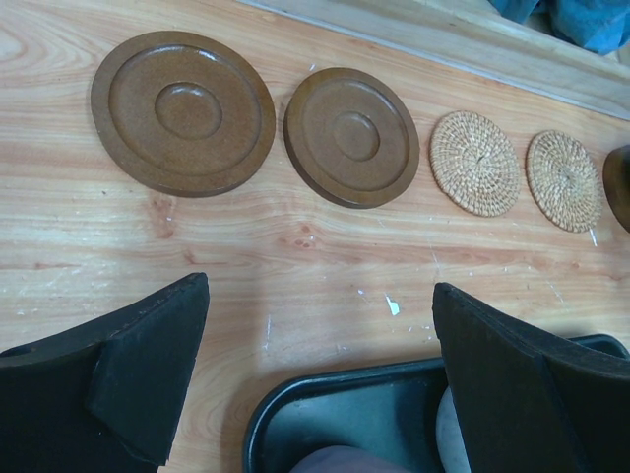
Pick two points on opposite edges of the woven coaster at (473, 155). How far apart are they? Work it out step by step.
Physical size ~ 9.7 cm
Edges: (437, 126), (514, 202)
Size in the image = sqrt((514 - 437)**2 + (202 - 126)**2) = 108 px
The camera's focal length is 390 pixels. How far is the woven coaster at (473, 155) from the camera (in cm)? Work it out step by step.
Distance = focal length * physical size / size in the image = 390 * 9.7 / 108 = 35.0 cm
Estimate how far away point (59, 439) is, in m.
0.068
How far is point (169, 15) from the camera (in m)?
0.257
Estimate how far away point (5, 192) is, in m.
0.200
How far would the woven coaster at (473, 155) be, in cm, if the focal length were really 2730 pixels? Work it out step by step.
Distance = focal length * physical size / size in the image = 2730 * 9.7 / 108 = 245.2 cm
